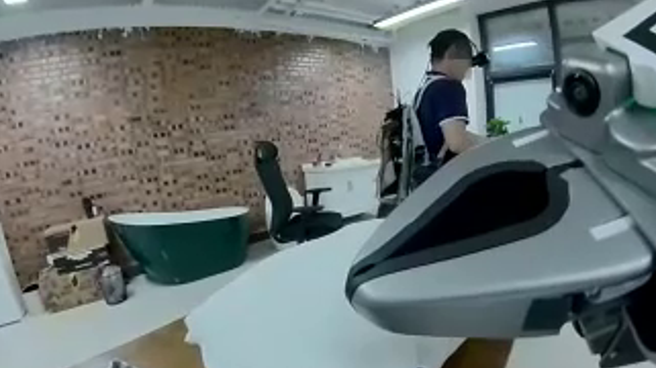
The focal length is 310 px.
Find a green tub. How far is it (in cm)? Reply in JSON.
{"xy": [178, 242], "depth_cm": 255.2}
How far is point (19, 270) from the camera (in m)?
2.226
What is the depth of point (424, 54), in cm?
425.6
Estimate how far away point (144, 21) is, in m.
2.598
